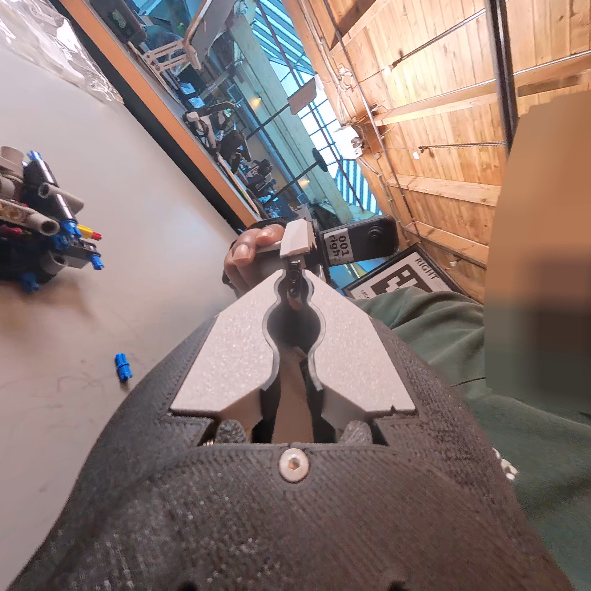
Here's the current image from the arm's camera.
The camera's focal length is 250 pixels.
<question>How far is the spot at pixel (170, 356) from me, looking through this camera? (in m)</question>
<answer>0.079</answer>
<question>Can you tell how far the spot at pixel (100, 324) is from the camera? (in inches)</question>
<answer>5.7</answer>
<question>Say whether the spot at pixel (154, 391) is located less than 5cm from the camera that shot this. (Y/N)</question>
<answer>N</answer>
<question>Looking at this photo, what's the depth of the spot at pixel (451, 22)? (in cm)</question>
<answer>267.9</answer>
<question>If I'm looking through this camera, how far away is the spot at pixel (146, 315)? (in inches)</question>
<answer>7.1</answer>
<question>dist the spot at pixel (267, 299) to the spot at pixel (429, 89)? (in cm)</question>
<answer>473.8</answer>
